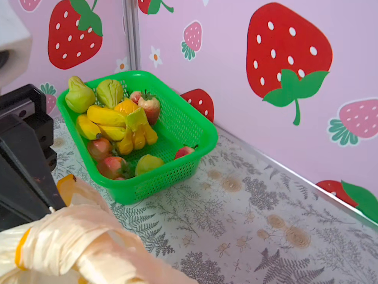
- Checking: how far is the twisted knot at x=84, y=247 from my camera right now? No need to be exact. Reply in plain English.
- From where the picture was taken, the twisted knot at x=84, y=247 is about 9cm away.
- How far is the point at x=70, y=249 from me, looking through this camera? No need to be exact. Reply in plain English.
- The point at x=70, y=249 appears at a camera distance of 9cm.
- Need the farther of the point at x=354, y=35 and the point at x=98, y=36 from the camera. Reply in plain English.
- In this photo, of the point at x=354, y=35 and the point at x=98, y=36, the more distant one is the point at x=98, y=36.
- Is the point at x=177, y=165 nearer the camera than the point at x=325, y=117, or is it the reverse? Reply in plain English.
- Measured from the camera, the closer of the point at x=177, y=165 and the point at x=325, y=117 is the point at x=177, y=165.
